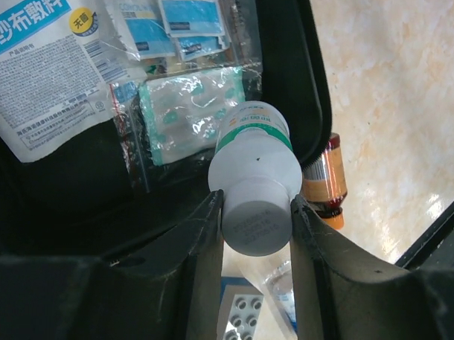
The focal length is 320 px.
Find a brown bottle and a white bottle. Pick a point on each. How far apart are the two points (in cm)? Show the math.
Brown bottle: pixel (324, 190), depth ~ 31.5 cm
White bottle: pixel (254, 168), depth ~ 14.2 cm
Gap in the image plane ~ 7.2 cm
Depth gap = 31.5 - 14.2 = 17.3 cm
Straight-line distance = sqrt(gap in the image plane**2 + depth gap**2) = sqrt(7.2**2 + 17.3**2) = 18.7 cm
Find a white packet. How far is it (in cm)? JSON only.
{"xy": [24, 55], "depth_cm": 19.6}
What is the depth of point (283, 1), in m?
0.23
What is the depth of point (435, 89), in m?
0.45
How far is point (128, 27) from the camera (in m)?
0.20
